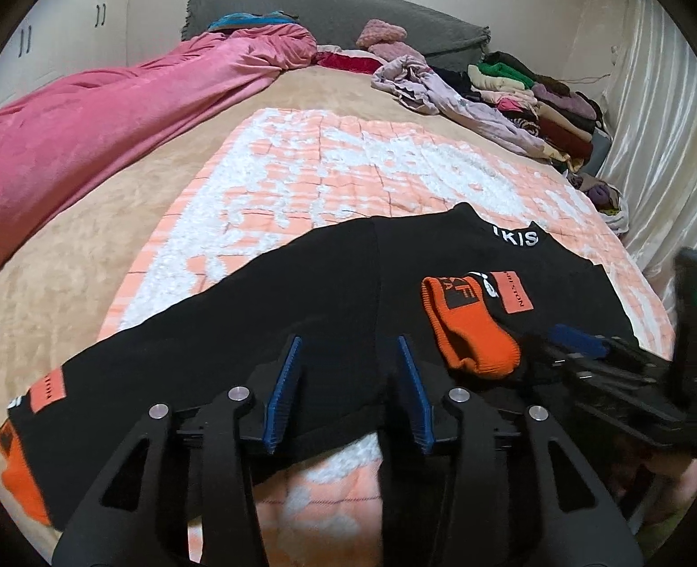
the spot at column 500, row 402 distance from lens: 15.8 cm
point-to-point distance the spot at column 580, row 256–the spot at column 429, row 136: 37.3 cm
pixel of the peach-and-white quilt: column 331, row 170
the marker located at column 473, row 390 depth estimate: not found
